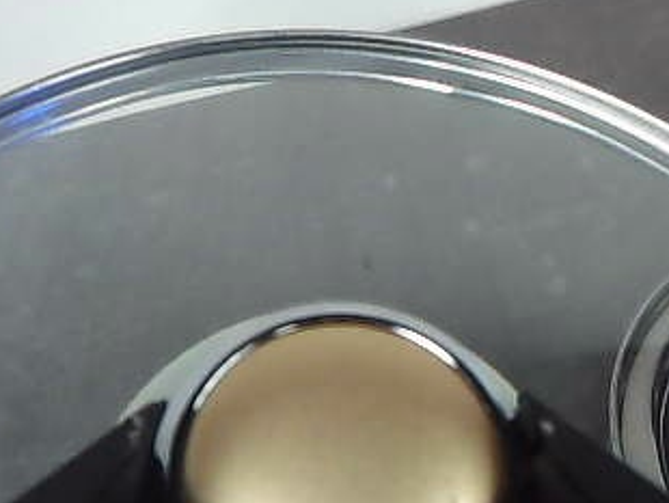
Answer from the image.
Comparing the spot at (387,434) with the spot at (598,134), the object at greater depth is the spot at (598,134).
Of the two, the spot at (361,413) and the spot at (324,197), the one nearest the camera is the spot at (361,413).
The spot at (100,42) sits eighty-two centimetres from the camera.
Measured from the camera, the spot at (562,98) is eighteen centimetres away.
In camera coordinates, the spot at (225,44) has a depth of eighteen centimetres.
